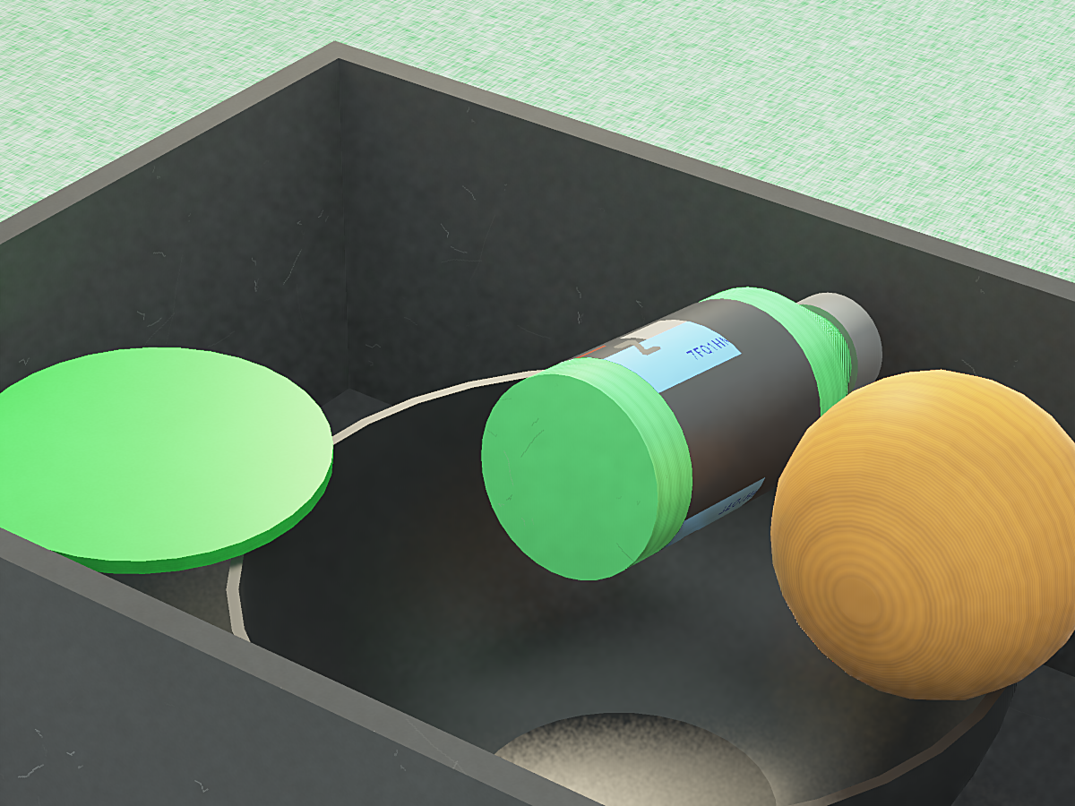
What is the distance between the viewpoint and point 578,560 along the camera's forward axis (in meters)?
0.74

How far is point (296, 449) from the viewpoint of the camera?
802 millimetres

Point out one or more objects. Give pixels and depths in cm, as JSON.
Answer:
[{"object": "bottle", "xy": [668, 425], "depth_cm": 72.8}]

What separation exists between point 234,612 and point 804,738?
0.17m

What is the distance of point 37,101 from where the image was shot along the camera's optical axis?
9.442 ft

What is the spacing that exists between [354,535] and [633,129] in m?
2.04

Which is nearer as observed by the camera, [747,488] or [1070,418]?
[747,488]

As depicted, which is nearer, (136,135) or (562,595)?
(562,595)

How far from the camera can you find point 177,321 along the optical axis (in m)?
0.90

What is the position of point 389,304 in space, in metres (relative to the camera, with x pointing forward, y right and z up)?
(0.961, -0.046, 0.031)

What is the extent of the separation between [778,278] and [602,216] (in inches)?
2.36

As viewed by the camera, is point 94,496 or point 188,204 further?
point 188,204

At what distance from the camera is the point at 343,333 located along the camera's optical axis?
0.98 meters

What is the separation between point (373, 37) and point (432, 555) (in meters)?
2.20

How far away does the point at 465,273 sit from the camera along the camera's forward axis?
3.067 feet

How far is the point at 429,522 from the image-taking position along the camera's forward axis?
843mm

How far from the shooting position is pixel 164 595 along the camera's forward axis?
89.1 cm

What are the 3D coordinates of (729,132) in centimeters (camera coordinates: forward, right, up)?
(283.0, 17.7, 24.9)
